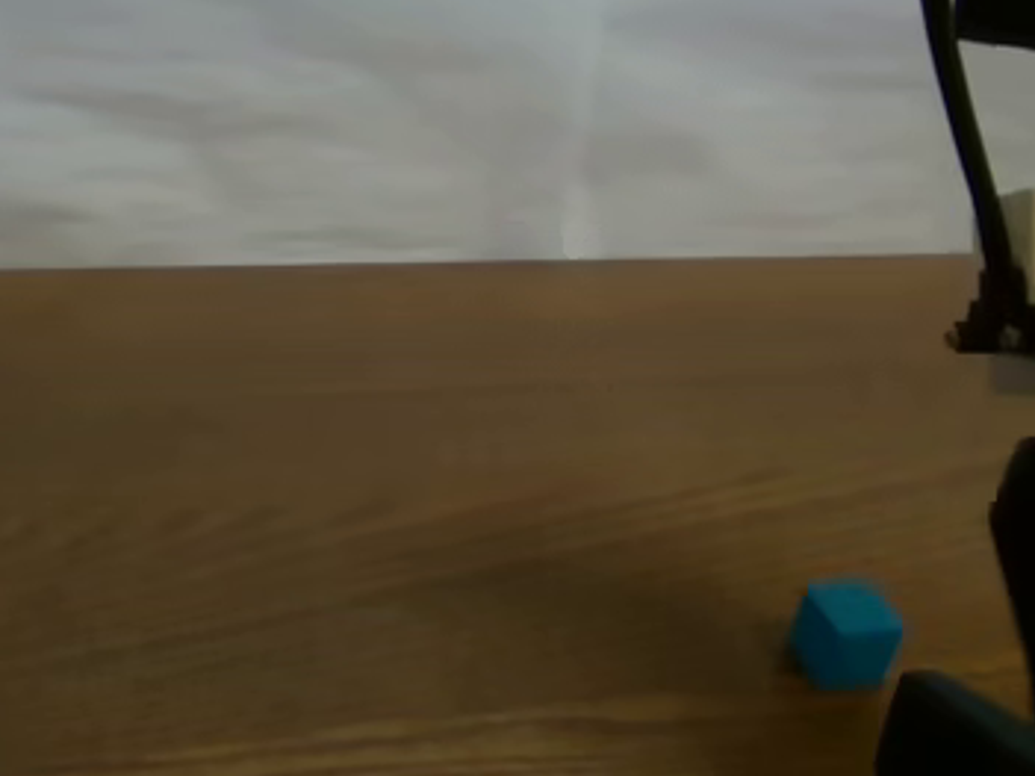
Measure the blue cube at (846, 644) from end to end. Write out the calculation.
Real size ~ 3.9 cm
Endpoints: (846, 579), (846, 688)
Apparent size = 688 - 579 = 109 px
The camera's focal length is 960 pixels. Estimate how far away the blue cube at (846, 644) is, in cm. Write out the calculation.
Depth = focal length * real size / apparent size = 960 * 3.9 / 109 = 34.3 cm
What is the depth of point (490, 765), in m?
0.305
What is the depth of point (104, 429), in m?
0.459
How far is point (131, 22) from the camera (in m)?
0.551
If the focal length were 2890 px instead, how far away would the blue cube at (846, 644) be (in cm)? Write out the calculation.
Depth = focal length * real size / apparent size = 2890 * 3.9 / 109 = 103.4 cm
